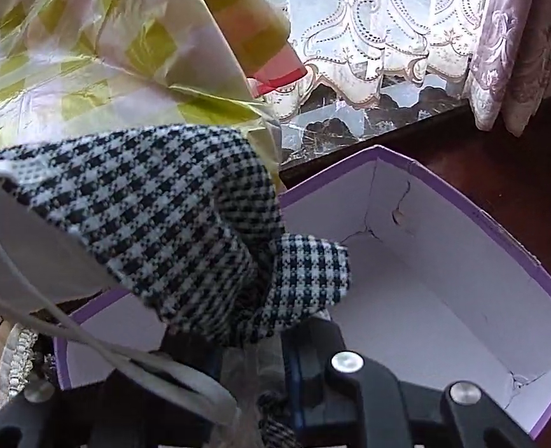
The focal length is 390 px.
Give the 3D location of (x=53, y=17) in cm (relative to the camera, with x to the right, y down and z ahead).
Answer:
(-31.1, -28.4, 42.8)

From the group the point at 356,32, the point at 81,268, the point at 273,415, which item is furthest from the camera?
the point at 356,32

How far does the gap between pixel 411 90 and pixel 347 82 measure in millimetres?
325

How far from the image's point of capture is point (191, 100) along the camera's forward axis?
33.4cm

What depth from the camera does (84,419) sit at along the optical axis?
0.068m

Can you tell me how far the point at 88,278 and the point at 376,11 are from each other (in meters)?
0.928

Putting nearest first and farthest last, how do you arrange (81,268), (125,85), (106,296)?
(81,268) < (106,296) < (125,85)

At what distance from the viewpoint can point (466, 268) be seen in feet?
0.999

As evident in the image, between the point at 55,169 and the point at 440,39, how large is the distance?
3.938 feet

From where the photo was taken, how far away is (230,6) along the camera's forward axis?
1.406 feet

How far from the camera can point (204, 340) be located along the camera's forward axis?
86 mm

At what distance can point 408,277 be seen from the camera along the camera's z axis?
0.373 metres

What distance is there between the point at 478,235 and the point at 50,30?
577 mm

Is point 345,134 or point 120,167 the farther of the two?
point 345,134

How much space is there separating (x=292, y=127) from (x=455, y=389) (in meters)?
1.077

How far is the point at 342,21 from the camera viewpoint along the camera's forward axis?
2.814 ft

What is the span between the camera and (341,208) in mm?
357

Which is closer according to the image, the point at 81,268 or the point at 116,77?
the point at 81,268

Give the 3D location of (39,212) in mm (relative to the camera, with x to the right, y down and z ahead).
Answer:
(-38, -1, 56)

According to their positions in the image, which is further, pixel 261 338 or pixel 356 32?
pixel 356 32

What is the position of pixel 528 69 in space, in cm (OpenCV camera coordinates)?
(69.5, -39.4, 84.0)

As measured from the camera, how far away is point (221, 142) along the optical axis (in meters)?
0.085

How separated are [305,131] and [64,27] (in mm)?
767
